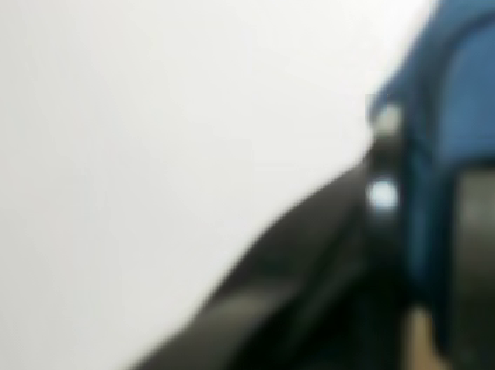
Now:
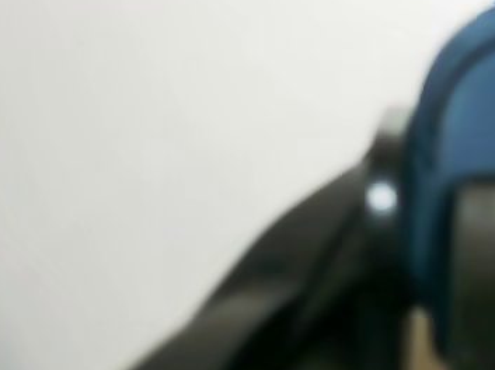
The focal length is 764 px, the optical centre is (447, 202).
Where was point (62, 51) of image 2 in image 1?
[81, 177]
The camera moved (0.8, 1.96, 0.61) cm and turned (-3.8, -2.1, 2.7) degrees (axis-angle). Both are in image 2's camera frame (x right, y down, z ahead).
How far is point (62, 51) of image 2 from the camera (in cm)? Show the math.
Same point in image 1: (81, 177)
Lens distortion: small
Without the rotation = (81, 177) rotated by (3.8, 2.1, -2.7) degrees = (112, 143)
Shift in y = 143 - 51 = 92 px
Pixels from centre = 143 - 202 = -59 px
Depth = (focal length · move down - pixels from centre · move ahead) / shift = (764 · 1.96 - (-59) · 0.61) / 92 = (1497.44 - (-35.99)) / 92 = 1533.43 / 92 = 16.7 cm
